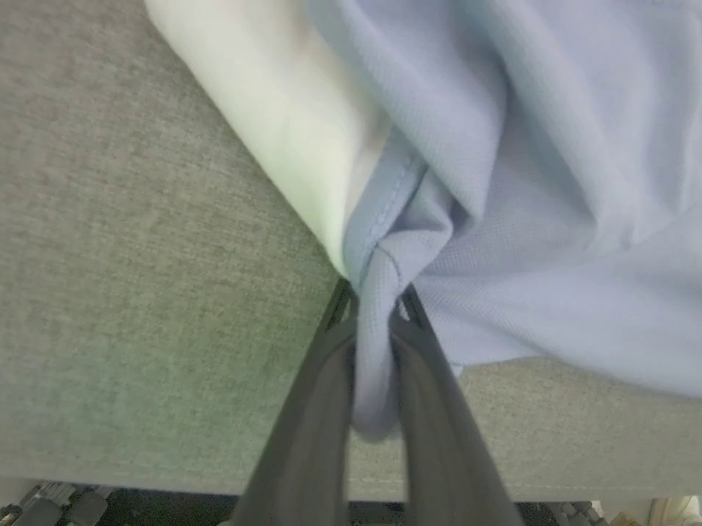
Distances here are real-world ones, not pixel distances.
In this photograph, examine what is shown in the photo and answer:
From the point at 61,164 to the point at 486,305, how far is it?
12.1 centimetres

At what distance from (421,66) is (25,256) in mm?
105

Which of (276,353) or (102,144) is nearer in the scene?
(102,144)

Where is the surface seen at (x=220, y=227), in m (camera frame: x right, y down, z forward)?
(-0.034, -0.009, 0.094)

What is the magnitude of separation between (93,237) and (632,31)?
0.16 metres

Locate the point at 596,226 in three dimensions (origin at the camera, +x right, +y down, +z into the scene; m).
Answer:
(0.072, -0.011, 0.100)

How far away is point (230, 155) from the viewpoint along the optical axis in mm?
92

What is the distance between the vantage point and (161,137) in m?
0.09

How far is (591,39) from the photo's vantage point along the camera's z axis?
97 millimetres

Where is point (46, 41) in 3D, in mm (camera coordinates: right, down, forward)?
(-70, -51, 78)

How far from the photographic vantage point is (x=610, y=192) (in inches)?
3.79

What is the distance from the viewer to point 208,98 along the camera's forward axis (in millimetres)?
88

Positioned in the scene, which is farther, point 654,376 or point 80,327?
point 654,376

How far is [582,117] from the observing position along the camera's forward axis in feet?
0.28

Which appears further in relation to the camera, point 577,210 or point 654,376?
point 654,376

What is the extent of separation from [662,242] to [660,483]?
0.505ft

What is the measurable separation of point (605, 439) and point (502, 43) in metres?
0.17

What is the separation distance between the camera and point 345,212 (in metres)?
0.09

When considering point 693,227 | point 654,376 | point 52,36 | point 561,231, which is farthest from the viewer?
point 654,376

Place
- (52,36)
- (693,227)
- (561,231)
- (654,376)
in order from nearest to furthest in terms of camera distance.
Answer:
(52,36) < (561,231) < (693,227) < (654,376)

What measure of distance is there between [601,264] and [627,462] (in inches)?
4.64

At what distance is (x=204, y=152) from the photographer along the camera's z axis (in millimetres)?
90

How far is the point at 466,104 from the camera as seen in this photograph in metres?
0.09
